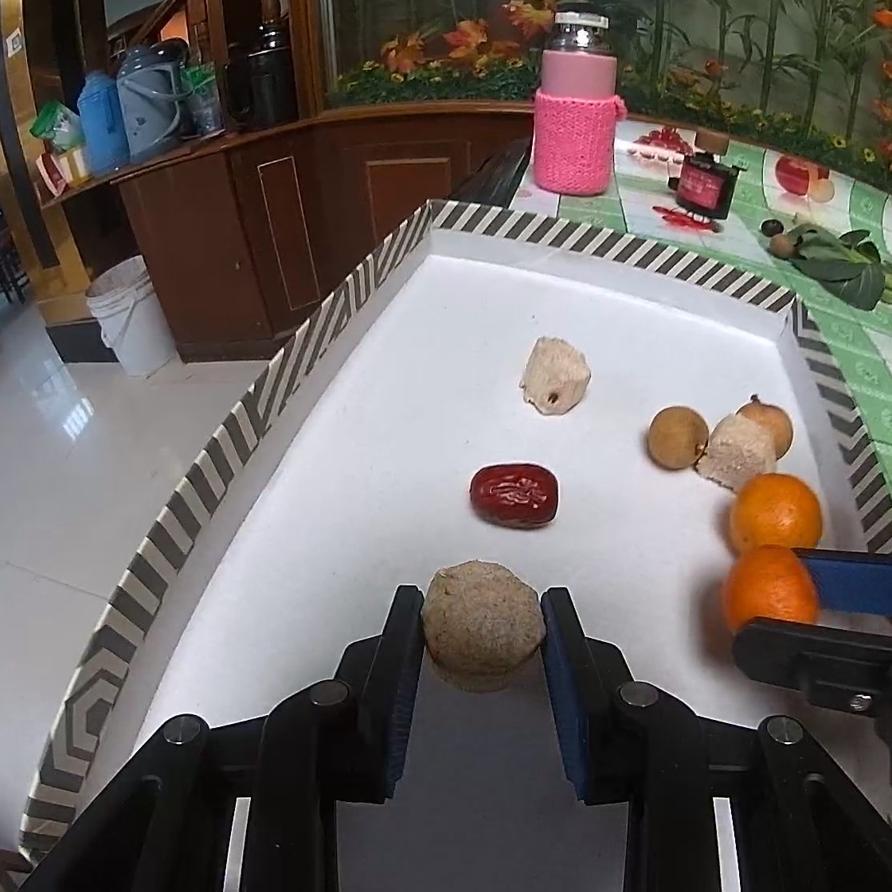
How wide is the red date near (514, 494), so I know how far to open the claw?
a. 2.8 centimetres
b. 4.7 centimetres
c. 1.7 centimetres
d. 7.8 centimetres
a
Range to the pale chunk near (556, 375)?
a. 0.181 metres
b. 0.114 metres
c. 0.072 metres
a
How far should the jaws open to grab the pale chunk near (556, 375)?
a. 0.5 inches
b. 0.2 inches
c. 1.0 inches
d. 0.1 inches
c
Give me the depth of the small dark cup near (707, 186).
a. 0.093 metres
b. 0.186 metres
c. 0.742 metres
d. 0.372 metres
d
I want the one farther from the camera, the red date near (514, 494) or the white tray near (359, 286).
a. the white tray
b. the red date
a
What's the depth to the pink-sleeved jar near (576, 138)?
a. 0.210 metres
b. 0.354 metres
b
